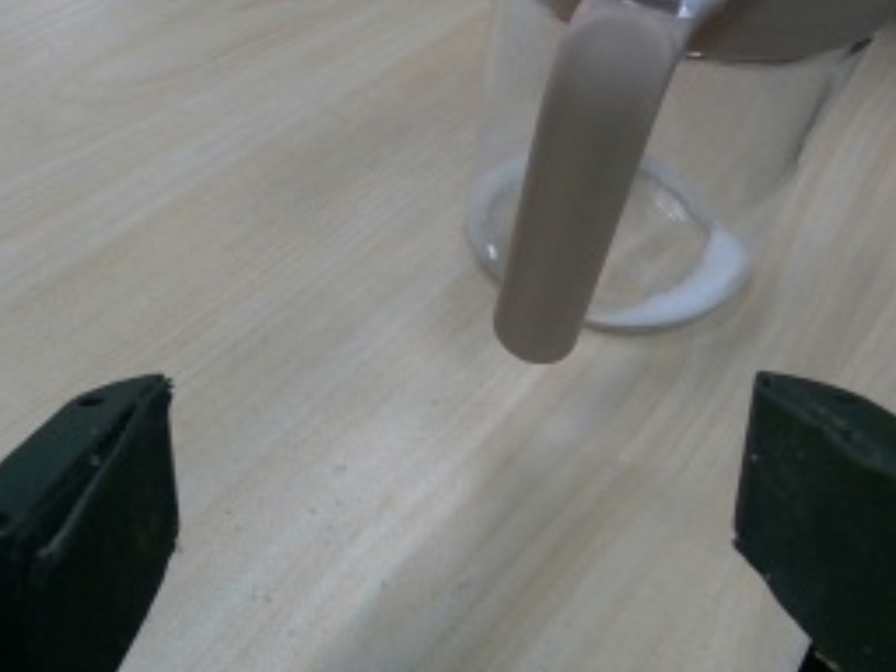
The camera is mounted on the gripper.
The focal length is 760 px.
### Estimate the pale brown handle @ x=624, y=36's real width, not how big it looks in the image. (in m)
0.017 m

### What size is the pale brown handle @ x=624, y=36 along its longest edge?
A. 0.102 m
B. 0.067 m
C. 0.044 m
D. 0.029 m
B

